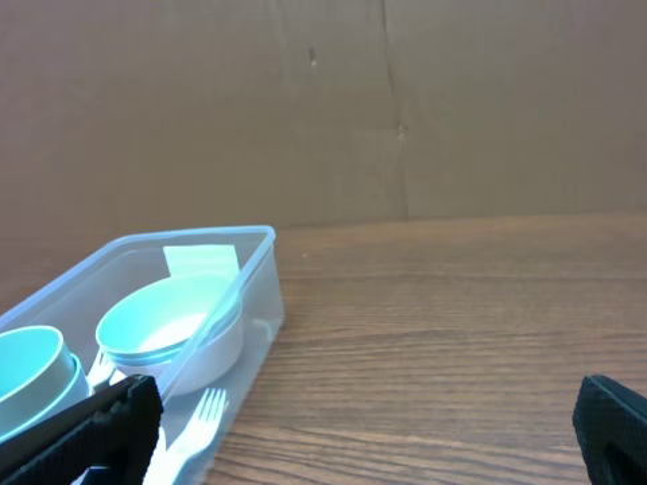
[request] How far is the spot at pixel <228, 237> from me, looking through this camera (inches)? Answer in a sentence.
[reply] Looking through the camera, the spot at pixel <228, 237> is about 17.5 inches away.
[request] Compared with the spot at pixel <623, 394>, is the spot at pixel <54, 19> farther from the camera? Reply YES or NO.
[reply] YES
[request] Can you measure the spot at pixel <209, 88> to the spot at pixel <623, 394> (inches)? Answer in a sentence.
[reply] Between the spot at pixel <209, 88> and the spot at pixel <623, 394>, the distance is 24.9 inches.
